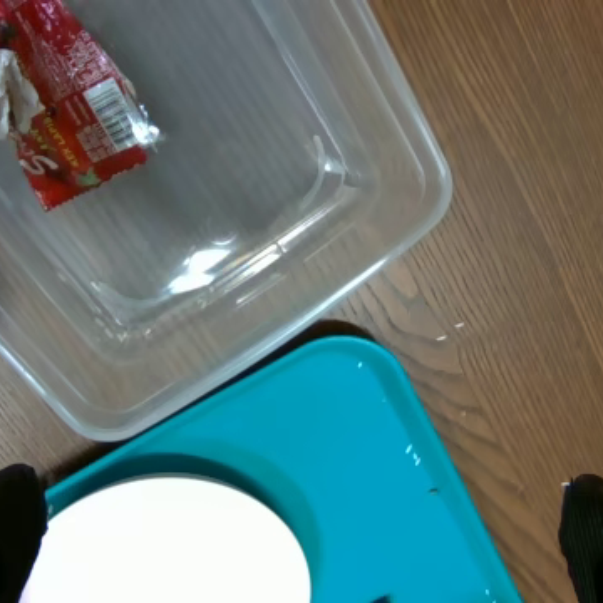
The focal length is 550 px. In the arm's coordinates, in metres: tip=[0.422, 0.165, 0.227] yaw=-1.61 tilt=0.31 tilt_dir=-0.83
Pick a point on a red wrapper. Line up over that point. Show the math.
Red wrapper: at (86, 139)
Where the gripper would land: (216, 267)
Error right in the image ≈ -0.062 m
Error up in the image ≈ 0.069 m
Image right, in the arm's axes = (cos(yaw), sin(yaw)) = (cos(-1.61), sin(-1.61)) = (-0.039, -0.999)
Image up, in the arm's axes = (-sin(yaw), cos(yaw)) = (0.999, -0.039)
Move = error right · image right + error up · image up = -0.062 · (-0.039, -0.999) + 0.069 · (0.999, -0.039) = (0.071, 0.059) m
Goal = tip + move = (0.422, 0.165) + (0.071, 0.059) = (0.493, 0.224) m
Distance to move = √(0.071² + 0.059²) = 0.092 m
Lined up to begin with (within 0.02 m)? 0.092 ≥ 0.02, so no
